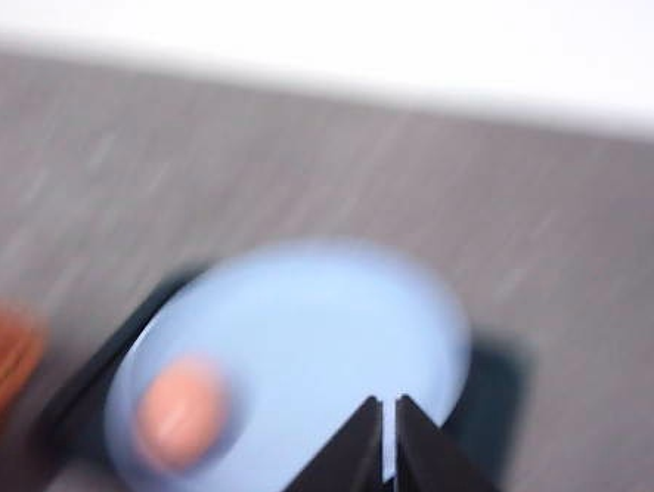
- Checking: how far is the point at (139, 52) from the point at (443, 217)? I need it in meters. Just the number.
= 0.468
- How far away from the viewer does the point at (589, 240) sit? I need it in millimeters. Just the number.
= 532
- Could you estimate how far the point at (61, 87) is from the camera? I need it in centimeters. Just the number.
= 79.7
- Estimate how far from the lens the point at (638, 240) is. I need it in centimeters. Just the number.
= 52.9
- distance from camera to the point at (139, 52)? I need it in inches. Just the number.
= 32.8
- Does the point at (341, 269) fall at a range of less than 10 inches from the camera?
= No
